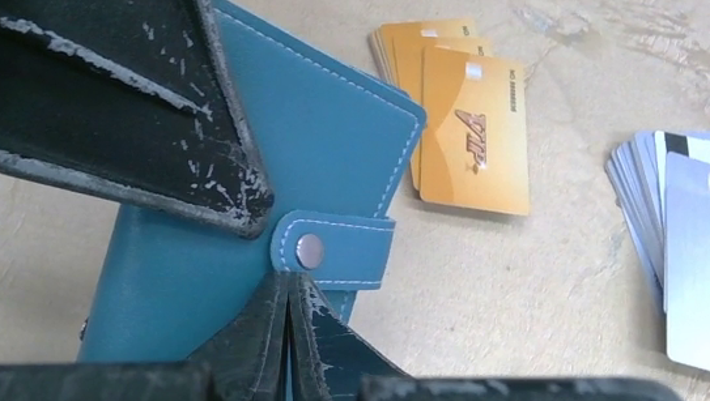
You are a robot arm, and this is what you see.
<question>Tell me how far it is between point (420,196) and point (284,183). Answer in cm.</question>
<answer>about 13.0cm</answer>
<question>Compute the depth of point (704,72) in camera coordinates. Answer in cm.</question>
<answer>about 35.1cm</answer>
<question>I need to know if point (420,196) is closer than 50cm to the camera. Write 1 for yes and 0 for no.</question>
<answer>1</answer>
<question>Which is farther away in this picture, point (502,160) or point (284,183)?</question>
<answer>point (502,160)</answer>
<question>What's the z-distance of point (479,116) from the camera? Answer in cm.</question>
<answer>about 28.9cm</answer>
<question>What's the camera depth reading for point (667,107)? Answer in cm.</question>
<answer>about 33.6cm</answer>
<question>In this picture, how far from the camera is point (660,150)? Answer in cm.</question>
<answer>about 30.4cm</answer>
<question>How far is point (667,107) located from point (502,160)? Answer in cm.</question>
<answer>about 12.1cm</answer>
